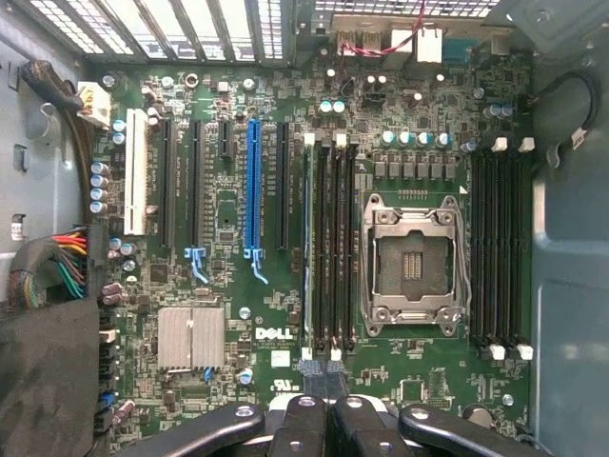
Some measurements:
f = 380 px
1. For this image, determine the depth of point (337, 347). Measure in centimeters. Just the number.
26.5
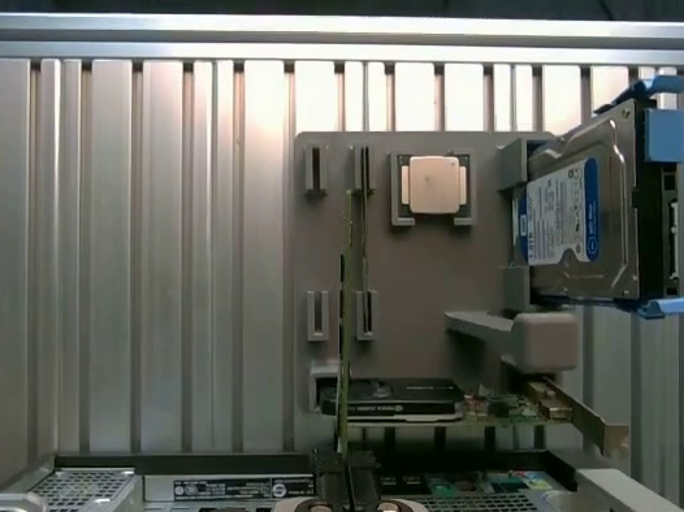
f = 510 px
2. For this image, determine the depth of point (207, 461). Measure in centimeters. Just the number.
37.2
